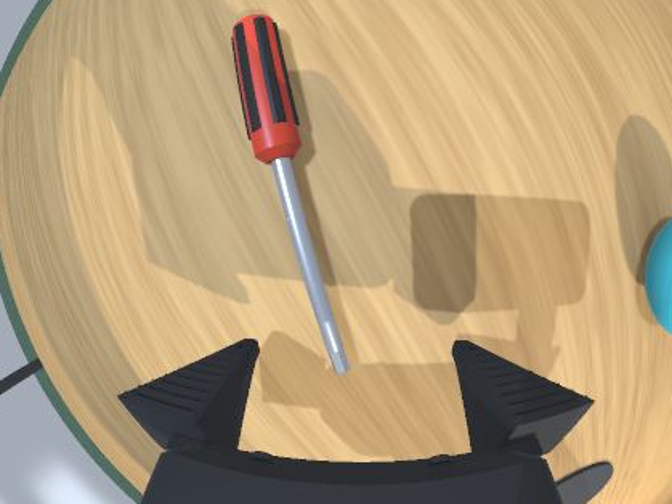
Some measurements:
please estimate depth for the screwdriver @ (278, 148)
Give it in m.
0.079 m.
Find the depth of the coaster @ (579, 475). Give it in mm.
99 mm.
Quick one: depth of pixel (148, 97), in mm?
99 mm.
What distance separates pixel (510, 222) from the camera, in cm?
8.5 cm.
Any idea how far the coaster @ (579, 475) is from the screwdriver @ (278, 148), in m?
0.270 m.
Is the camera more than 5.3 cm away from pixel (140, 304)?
Yes.
